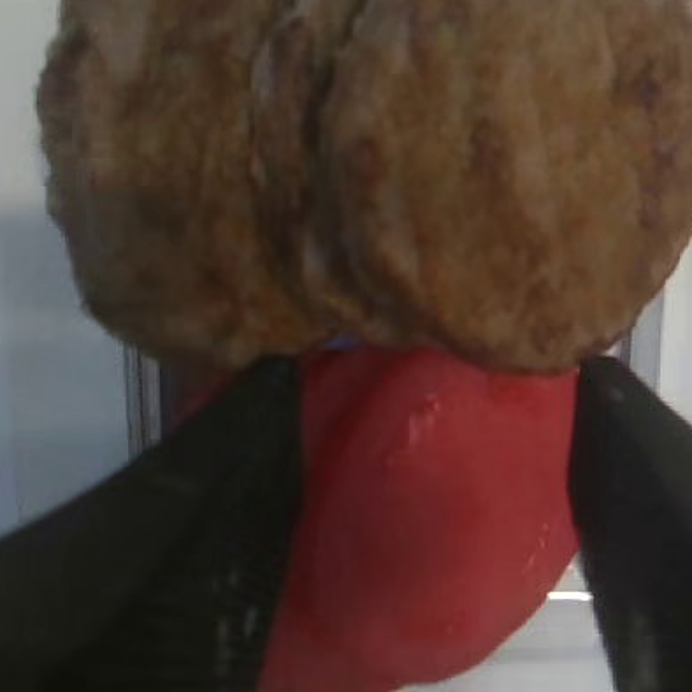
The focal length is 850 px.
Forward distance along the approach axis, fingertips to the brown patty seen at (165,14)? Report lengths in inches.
About 1.7 in.

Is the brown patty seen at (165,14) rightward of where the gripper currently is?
no

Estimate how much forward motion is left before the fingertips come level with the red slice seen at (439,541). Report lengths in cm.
Roughly 5.4 cm ahead of the tips.

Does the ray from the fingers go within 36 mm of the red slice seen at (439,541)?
no

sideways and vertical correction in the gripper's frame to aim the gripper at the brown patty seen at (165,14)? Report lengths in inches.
It's 1.8 in left and 2.0 in up in the gripper's frame.

